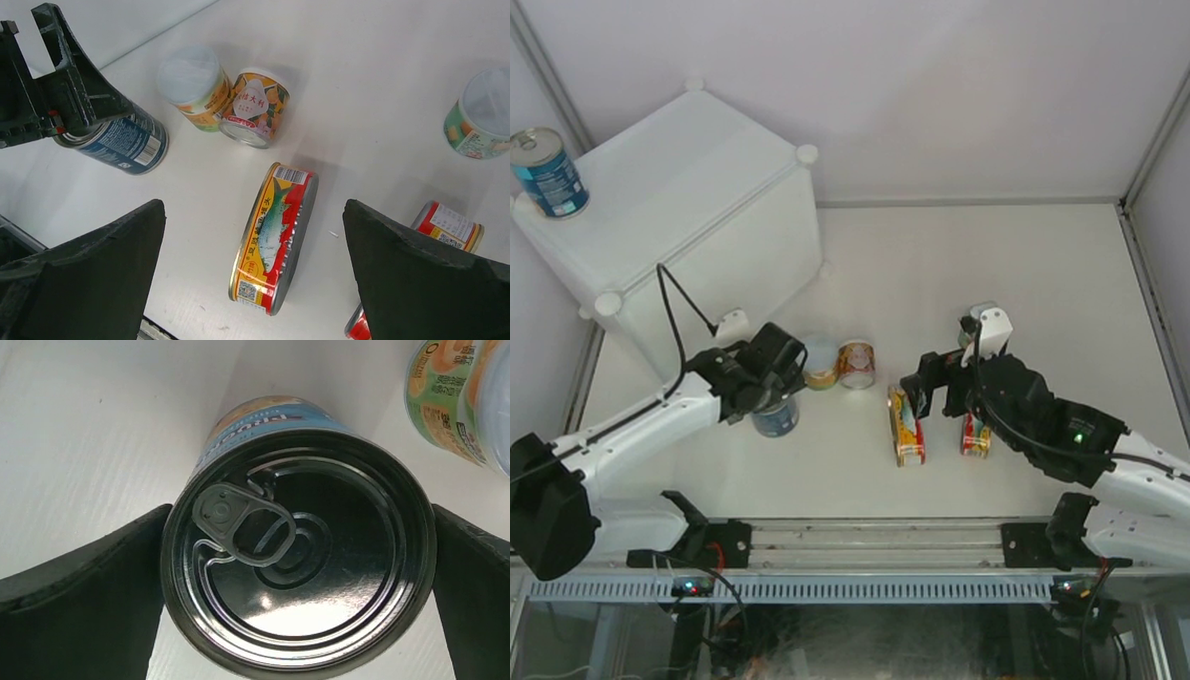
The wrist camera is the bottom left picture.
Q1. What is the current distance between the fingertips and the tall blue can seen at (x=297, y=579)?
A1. 31 mm

